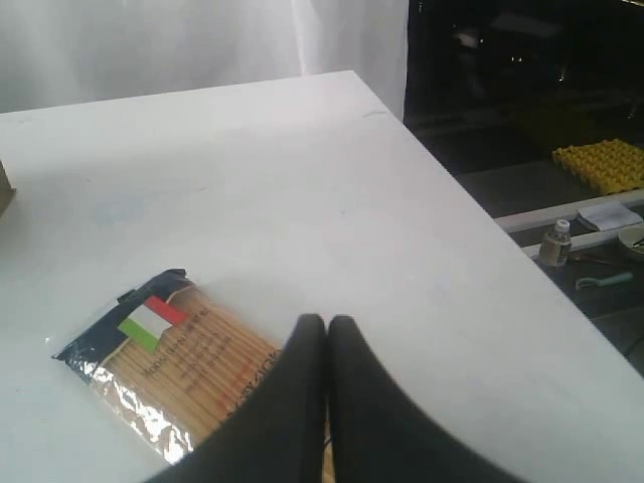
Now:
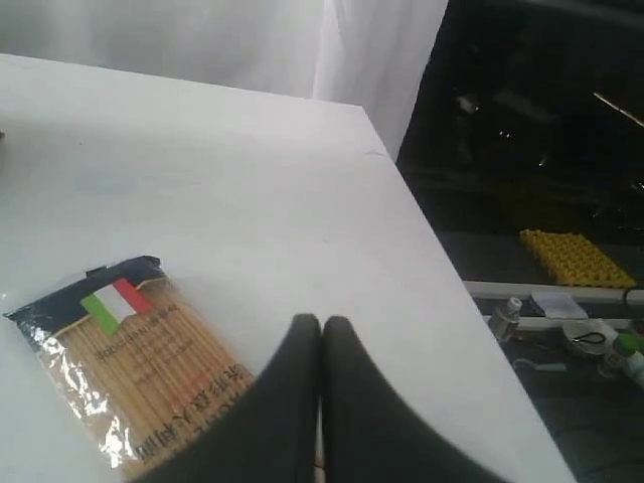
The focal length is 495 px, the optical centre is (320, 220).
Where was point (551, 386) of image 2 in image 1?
[620, 299]
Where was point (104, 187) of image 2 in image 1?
[119, 215]
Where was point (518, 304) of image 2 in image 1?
[566, 225]
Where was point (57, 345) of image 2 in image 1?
[106, 373]
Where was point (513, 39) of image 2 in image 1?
out of view
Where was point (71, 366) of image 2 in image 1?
[124, 390]
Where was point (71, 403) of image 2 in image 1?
[131, 423]
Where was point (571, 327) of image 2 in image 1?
[627, 234]
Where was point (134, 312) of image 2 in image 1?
[169, 325]
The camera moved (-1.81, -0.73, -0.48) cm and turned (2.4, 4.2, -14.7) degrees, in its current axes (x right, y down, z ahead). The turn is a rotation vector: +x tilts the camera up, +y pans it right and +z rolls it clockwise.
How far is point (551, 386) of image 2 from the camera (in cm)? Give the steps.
Same point in image 1: (620, 299)
Lens distortion: small
Corrected for the turn = (620, 299) rotated by (-2.4, -4.2, 14.7) degrees = (544, 384)
Parallax in x = 544 - 551 = -7 px, too small to triangulate
Depth by eye ≈ 103.8 cm
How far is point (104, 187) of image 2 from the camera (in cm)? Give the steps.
Same point in image 1: (119, 215)
Lens distortion: small
Corrected for the turn = (119, 215) rotated by (-2.4, -4.2, 14.7) degrees = (82, 179)
Parallax in x = 82 - 104 = -22 px
Pixels from centre = 82 - 320 = -238 px
Depth = (focal length × move right - pixels from centre × move ahead) / parallax = (495 × (-1.81) - (-238) × (-0.48)) / (-22) = (-895.95 - 114.24) / (-22) = -1010.19 / (-22) = 45.9 cm
